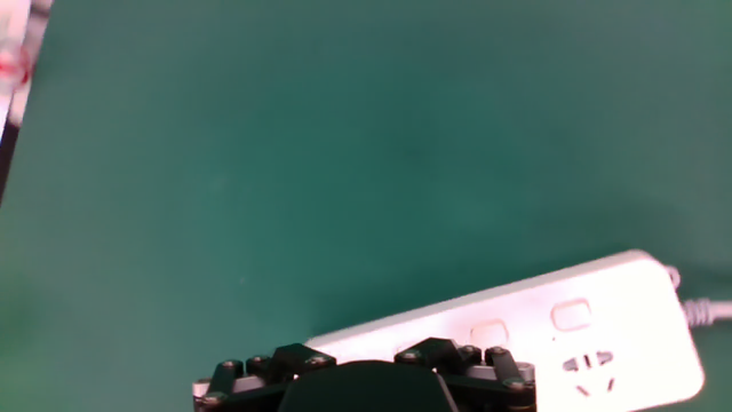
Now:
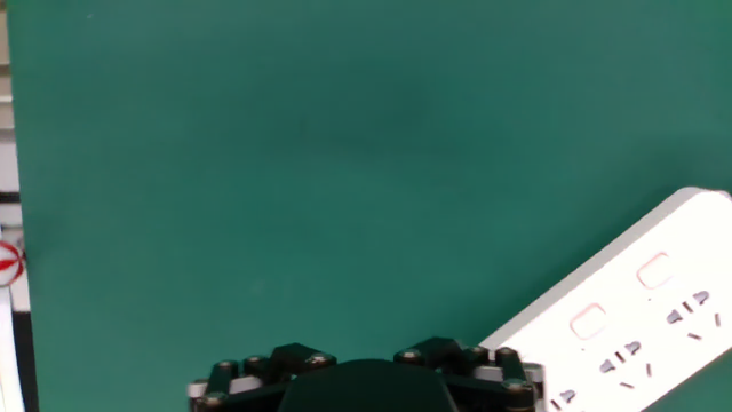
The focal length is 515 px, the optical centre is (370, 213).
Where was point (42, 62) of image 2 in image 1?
out of view
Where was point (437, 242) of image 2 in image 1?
[388, 208]
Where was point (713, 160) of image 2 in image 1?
[681, 236]
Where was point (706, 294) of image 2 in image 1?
[610, 356]
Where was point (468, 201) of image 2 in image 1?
[431, 182]
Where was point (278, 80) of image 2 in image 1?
out of view
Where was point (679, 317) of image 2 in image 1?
[576, 367]
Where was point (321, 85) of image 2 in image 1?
[340, 17]
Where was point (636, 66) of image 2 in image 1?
[644, 115]
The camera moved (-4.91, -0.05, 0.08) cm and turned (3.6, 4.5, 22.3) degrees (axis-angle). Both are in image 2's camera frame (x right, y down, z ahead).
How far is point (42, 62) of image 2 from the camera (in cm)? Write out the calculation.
Same point in image 1: out of view, so can't triangulate
Depth: about 31.0 cm
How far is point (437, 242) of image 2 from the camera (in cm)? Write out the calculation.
Same point in image 1: (388, 208)
Lens distortion: small
With the camera's turn undone = (388, 208) rotated by (-3.6, -4.5, -22.3) degrees = (352, 241)
Disparity in x = 352 - 437 = -85 px
Pixels from centre = 352 - 370 = -18 px
Depth = (focal length * move right - pixels from centre * move ahead) / disparity = (515 * (-4.91) - (-18) * 0.08) / (-85) = (-2528.65 - (-1.44)) / (-85) = -2527.21 / (-85) = 29.7 cm
